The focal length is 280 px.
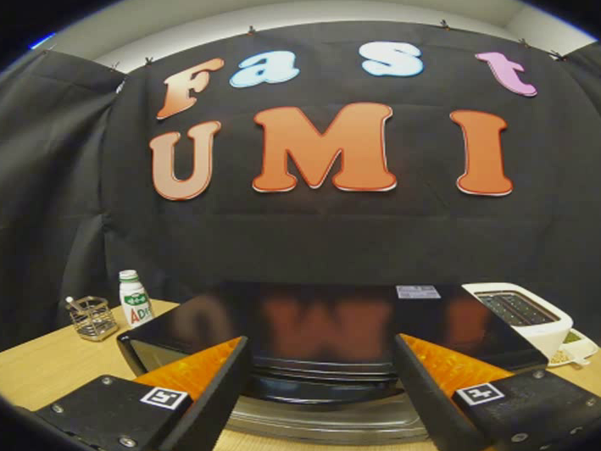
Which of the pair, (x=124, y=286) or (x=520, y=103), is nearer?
(x=124, y=286)

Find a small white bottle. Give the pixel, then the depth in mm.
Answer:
(135, 298), 426 mm

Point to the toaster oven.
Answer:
(322, 336)

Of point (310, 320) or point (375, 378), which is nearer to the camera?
point (375, 378)

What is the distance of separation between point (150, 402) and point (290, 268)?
66.5cm

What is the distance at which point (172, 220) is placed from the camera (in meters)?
0.822

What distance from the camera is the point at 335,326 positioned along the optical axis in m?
0.215

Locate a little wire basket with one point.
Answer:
(92, 317)

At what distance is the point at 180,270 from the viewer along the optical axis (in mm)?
833

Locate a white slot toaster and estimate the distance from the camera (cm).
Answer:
[522, 315], 26.1 cm

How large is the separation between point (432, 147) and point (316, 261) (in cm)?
44.7

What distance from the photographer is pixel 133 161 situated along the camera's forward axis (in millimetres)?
820

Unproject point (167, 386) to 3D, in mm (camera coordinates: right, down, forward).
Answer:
(-58, 75, 87)

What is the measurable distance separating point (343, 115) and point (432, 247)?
442mm

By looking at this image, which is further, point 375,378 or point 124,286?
point 124,286

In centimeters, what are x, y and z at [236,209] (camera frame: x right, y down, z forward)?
(-17.9, -5.1, 75.4)

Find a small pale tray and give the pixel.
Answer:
[578,349]

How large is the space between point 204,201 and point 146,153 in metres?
0.320

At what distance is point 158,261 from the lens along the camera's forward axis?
0.860 meters

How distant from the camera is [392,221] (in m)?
0.650

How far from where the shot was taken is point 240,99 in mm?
727

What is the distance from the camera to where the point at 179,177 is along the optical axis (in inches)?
31.45
